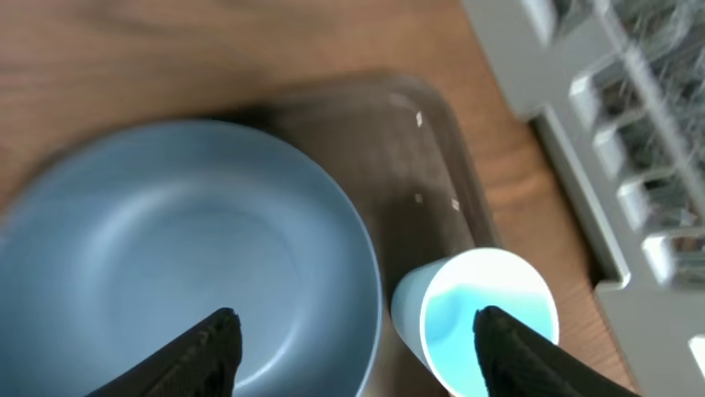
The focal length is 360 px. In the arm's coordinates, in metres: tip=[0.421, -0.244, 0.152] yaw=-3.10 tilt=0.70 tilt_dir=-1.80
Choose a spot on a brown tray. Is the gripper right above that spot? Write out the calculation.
Brown tray: at (370, 125)
Spot straight below the gripper: (302, 297)
Error right in the picture: about 0.047 m
Error up in the picture: about 0.129 m
Picture right, in the arm's axes = (cos(yaw), sin(yaw)) = (cos(-3.10), sin(-3.10)) = (-0.999, -0.042)
Picture up, in the arm's axes = (-sin(yaw), cos(yaw)) = (0.042, -0.999)
Move = error right * picture right + error up * picture up = 0.047 * (-0.999, -0.042) + 0.129 * (0.042, -0.999) = (-0.042, -0.131) m
Goal = tip + move = (0.421, -0.244) + (-0.042, -0.131) = (0.379, -0.375) m
Distance to move = sqrt((-0.042)^2 + (-0.131)^2) = 0.138 m
Lined up (within 0.02 m)? 0.138 >= 0.02, so no
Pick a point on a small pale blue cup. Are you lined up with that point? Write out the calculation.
Small pale blue cup: at (480, 279)
Spot straight below the gripper: (302, 297)
Error right in the picture: about 0.110 m
Error up in the picture: about 0.012 m
Picture right, in the arm's axes = (cos(yaw), sin(yaw)) = (cos(-3.10), sin(-3.10)) = (-0.999, -0.042)
Picture up, in the arm's axes = (-sin(yaw), cos(yaw)) = (0.042, -0.999)
Move = error right * picture right + error up * picture up = 0.110 * (-0.999, -0.042) + 0.012 * (0.042, -0.999) = (-0.109, -0.017) m
Goal = tip + move = (0.421, -0.244) + (-0.109, -0.017) = (0.312, -0.261) m
Distance to move = sqrt((-0.109)^2 + (-0.017)^2) = 0.110 m
Lined up (within 0.02 m)? 0.110 >= 0.02, so no
